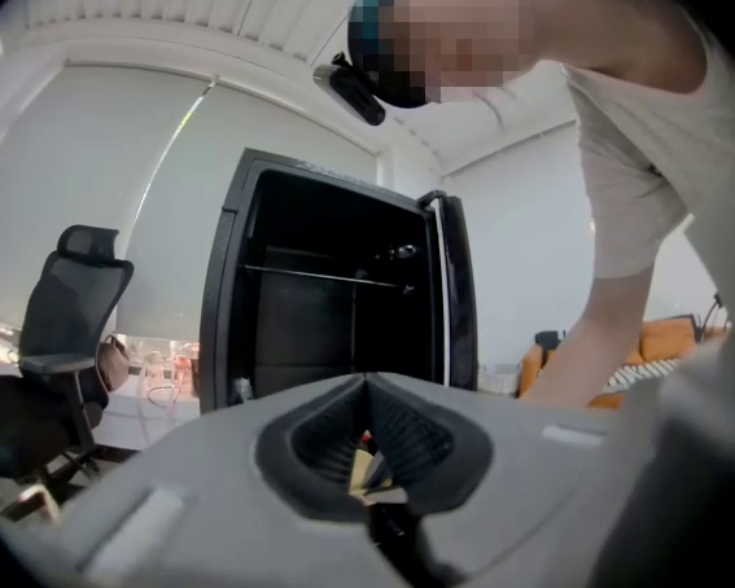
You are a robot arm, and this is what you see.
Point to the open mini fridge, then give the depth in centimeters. (323, 298), 56 cm
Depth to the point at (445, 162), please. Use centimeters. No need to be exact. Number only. 222
